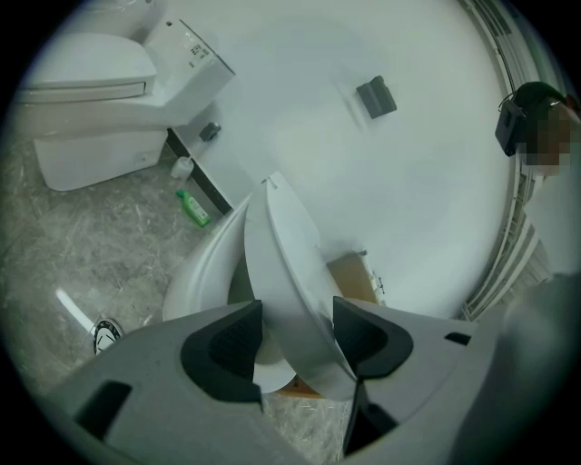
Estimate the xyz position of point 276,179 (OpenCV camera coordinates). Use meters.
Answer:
(-0.069, -0.197, 0.484)

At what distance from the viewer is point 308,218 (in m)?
0.67

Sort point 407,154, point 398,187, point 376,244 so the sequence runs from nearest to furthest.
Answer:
point 407,154, point 398,187, point 376,244

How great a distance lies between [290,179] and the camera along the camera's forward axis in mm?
703

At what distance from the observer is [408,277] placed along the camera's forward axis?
1.06 metres

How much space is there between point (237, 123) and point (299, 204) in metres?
0.53

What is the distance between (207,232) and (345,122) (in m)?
0.91

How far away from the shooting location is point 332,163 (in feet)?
2.10

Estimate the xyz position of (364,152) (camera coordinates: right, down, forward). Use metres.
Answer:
(0.350, -0.408, 0.592)

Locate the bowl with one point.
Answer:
(196, 272)

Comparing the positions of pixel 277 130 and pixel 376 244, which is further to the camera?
pixel 376 244

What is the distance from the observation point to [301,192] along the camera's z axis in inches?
29.19

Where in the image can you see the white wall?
(427, 181)

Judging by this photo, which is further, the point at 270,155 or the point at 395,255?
the point at 395,255

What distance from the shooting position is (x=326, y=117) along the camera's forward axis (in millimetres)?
524

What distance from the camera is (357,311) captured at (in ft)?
0.22

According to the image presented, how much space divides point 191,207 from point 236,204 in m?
0.27

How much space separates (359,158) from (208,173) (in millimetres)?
850

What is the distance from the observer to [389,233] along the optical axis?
830 mm
